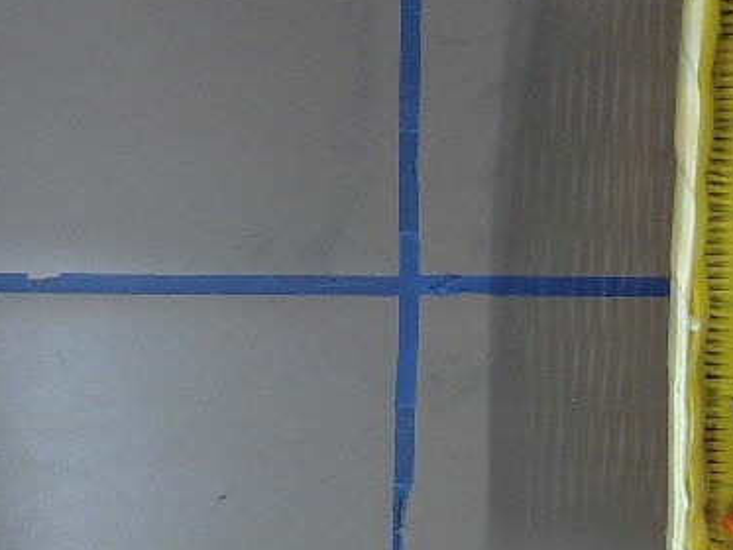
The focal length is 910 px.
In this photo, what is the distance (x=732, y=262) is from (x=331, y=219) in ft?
0.66

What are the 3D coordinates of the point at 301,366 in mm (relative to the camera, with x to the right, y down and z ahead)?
(-33, 46, 460)

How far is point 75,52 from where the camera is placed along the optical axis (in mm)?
449

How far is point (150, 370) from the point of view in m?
0.46

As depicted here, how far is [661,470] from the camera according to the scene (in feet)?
1.54

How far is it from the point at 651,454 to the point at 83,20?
1.175ft

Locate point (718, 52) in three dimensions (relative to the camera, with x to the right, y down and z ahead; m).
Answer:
(0.171, -0.108, 0.456)

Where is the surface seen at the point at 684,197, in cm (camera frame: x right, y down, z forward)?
(13.3, -3.2, 38.7)

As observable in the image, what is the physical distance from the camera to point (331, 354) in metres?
0.46

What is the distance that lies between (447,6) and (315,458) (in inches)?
9.22

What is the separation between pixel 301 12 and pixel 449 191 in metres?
0.11

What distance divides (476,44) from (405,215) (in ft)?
0.29

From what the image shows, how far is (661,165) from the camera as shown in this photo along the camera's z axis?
1.516ft

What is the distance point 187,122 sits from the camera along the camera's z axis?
0.45 meters

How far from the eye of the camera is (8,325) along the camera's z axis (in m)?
0.46

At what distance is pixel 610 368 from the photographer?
466 mm

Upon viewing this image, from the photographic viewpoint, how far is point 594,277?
1.521 feet

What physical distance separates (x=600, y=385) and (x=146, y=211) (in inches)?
9.66
